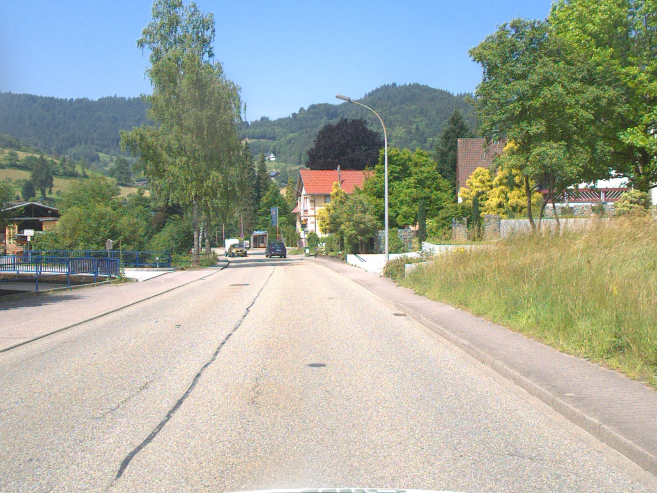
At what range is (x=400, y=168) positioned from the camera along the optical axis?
5735 centimetres

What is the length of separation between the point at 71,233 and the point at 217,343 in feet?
147

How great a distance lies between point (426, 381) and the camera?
24.8ft

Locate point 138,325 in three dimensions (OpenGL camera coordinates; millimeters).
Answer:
(-3842, -1514, -13325)

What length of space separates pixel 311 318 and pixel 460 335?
13.3 ft

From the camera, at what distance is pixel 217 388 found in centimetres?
712

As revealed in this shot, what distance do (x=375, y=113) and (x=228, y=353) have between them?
21.0 metres

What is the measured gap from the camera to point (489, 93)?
2293cm

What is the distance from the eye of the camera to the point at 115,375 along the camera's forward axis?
7.95 metres

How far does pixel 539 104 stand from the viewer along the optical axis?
86.0 ft

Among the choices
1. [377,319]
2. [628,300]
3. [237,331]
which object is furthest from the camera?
[377,319]

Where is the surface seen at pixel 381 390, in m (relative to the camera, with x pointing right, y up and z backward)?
(0.55, -1.44, -7.00)

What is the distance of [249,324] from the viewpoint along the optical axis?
41.9 ft

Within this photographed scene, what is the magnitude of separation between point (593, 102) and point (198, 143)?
26.6 m

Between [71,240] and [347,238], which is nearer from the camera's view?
[347,238]

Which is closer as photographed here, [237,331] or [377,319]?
[237,331]

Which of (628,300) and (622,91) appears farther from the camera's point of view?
(622,91)

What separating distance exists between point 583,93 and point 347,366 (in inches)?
696

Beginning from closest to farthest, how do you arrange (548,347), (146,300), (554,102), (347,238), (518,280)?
(548,347)
(518,280)
(146,300)
(554,102)
(347,238)

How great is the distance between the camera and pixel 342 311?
15237 mm

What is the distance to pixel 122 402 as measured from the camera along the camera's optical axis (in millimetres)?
6572

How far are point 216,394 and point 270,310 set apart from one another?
27.8ft

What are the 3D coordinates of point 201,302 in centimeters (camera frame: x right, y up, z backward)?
(-357, -148, -1848)
